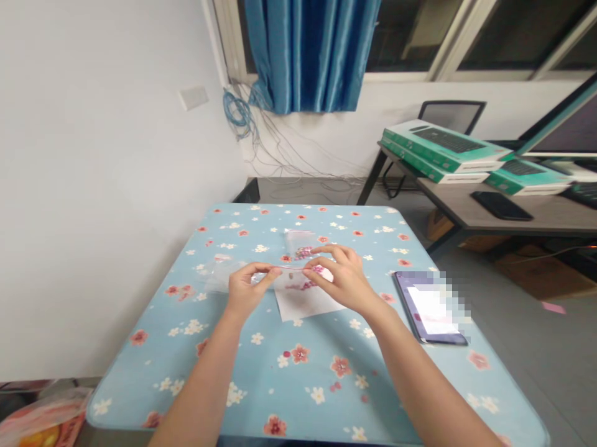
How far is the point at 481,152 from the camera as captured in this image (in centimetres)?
65.2

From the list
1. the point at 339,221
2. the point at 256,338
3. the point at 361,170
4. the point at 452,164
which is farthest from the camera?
the point at 361,170

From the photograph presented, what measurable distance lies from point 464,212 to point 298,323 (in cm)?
53.5

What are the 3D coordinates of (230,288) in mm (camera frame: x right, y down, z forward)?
(-104, 133, 297)

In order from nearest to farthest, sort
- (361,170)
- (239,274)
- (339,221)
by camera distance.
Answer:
(239,274), (339,221), (361,170)

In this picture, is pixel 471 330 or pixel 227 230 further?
pixel 227 230

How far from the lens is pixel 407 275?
438mm

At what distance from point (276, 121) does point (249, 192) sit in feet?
2.926

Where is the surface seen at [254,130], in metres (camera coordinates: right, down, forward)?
(-0.367, -1.021, 1.618)

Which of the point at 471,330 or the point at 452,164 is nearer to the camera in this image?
the point at 471,330

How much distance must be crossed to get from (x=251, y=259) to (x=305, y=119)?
1730 mm

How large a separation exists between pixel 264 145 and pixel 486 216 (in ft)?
5.884

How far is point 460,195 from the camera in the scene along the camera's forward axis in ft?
2.015

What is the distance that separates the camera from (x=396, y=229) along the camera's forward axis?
571 mm

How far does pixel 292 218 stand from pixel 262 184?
1510 millimetres

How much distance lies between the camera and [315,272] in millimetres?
306

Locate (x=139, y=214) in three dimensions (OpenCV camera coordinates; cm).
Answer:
(-50.9, -3.7, 60.3)

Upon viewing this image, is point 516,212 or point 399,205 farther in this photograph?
point 399,205

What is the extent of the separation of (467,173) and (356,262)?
619mm

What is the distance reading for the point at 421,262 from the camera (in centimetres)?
47.7

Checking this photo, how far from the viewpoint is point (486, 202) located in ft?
1.904

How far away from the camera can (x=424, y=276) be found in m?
0.446

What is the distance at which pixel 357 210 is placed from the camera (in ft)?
2.109
